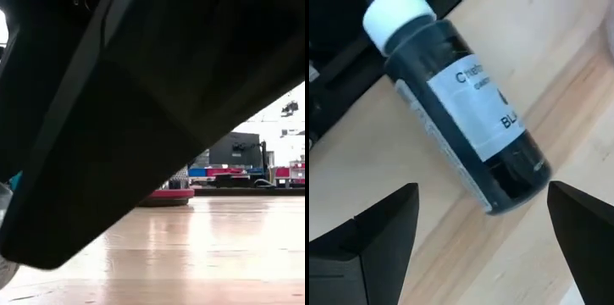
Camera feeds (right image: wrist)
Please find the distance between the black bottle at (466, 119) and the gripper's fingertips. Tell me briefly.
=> Approximately 0.032 m.
